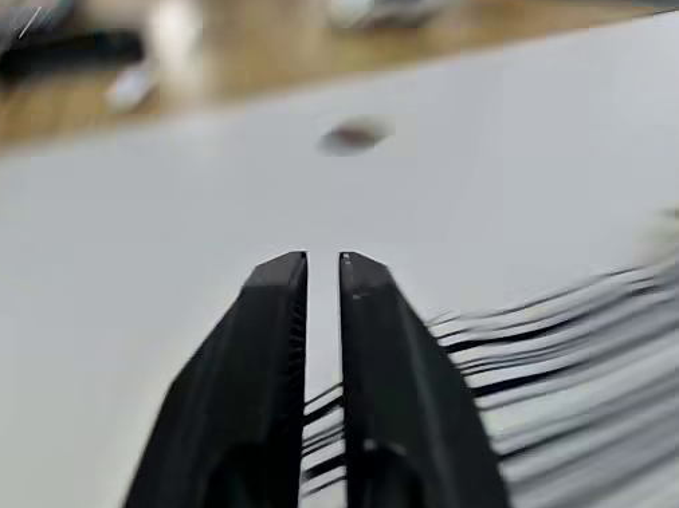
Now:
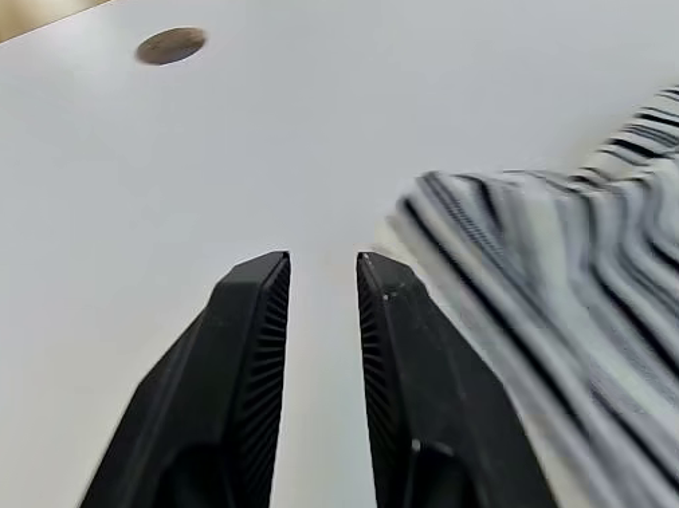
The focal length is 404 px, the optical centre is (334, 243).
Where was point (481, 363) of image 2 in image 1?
on the gripper
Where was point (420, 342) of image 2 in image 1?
on the gripper
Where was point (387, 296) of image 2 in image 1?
on the gripper
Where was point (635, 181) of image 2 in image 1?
out of view
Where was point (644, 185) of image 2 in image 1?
out of view
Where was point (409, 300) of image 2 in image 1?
on the gripper
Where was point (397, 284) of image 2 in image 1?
on the gripper
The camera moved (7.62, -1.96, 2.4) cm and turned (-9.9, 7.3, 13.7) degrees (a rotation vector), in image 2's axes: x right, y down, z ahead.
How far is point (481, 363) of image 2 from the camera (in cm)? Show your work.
Same point in image 1: it moves with the camera, so can't triangulate
Estimated depth: about 6.1 cm
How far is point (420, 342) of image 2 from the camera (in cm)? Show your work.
Same point in image 1: it moves with the camera, so can't triangulate
Estimated depth: about 6.3 cm
